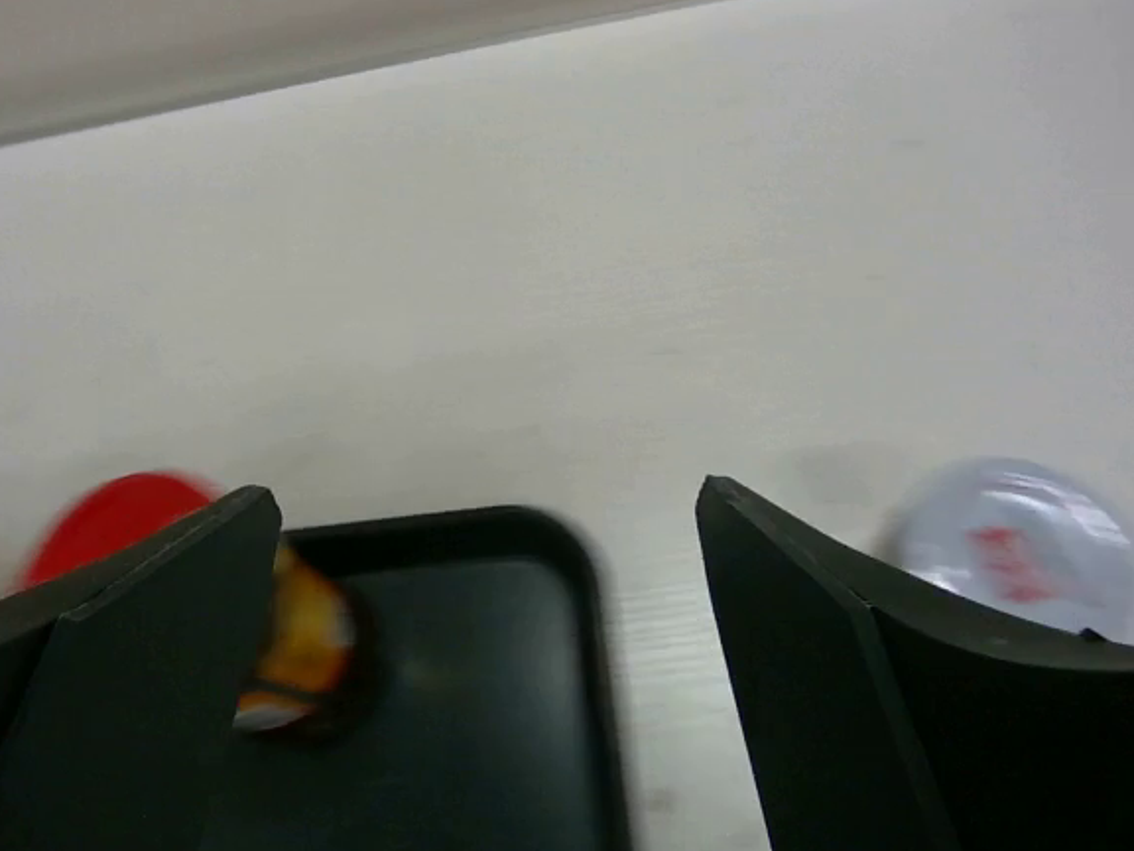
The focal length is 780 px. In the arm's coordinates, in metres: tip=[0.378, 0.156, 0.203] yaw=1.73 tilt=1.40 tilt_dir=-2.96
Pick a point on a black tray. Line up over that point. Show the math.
Black tray: pixel (479, 761)
Spot straight below the gripper: (576, 675)
Gap right in the image ≈ -0.039 m
Gap up in the image ≈ -0.030 m
Image right, in the arm's axes = (cos(yaw), sin(yaw)) = (cos(1.73), sin(1.73)) = (-0.159, 0.987)
Image up, in the arm's axes = (-sin(yaw), cos(yaw)) = (-0.987, -0.159)
Move = gap right · image right + gap up · image up = -0.039 · (-0.159, 0.987) + (-0.030) · (-0.987, -0.159) = (0.036, -0.034) m
Target = tip + move = (0.378, 0.156) + (0.036, -0.034) = (0.414, 0.122) m
Distance to move = √(0.036² + (-0.034)²) = 0.050 m
Lined up before moving (within 0.02 m)? 0.050 ≥ 0.02, so no
